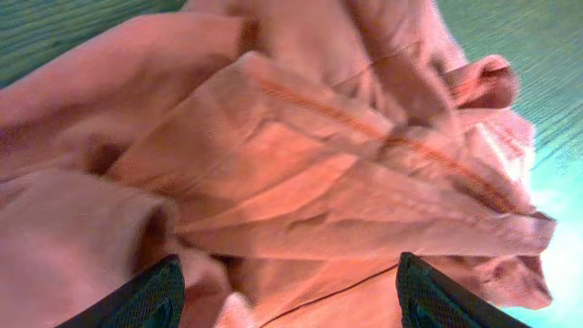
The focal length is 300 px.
**Under 0.13 metres from the camera, point (487, 136)?
(1) No (2) Yes**
(1)

**Under 0.14 metres from the camera, point (334, 299)?
(1) Yes (2) No**
(2)

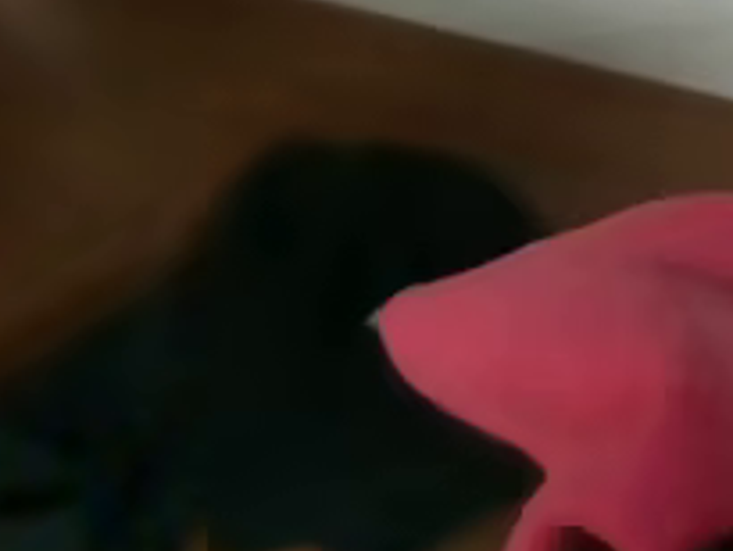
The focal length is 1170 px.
**Under 1 metre from the camera, point (591, 119)?
(1) No (2) Yes**
(2)

**Under 1 metre from the camera, point (448, 166)?
(1) Yes (2) No**
(1)

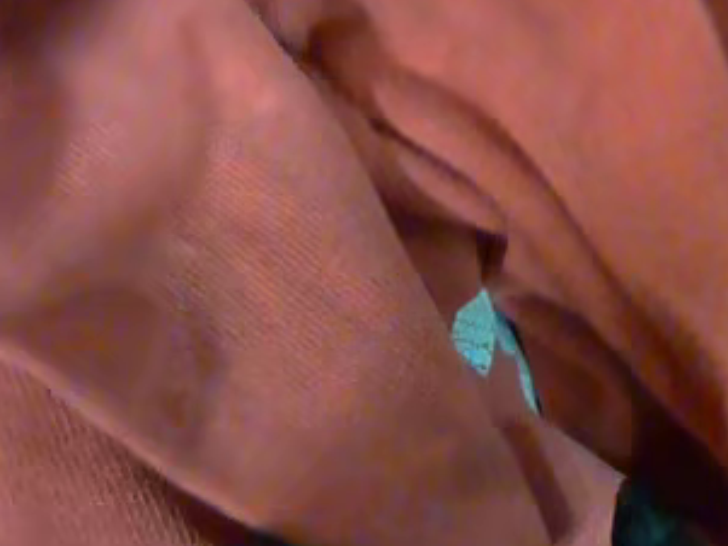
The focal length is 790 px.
**Under 0.05 metres from the camera, point (153, 271)?
(1) Yes (2) No**
(2)

**Under 0.053 metres from the camera, point (22, 358)?
(1) Yes (2) No**
(2)

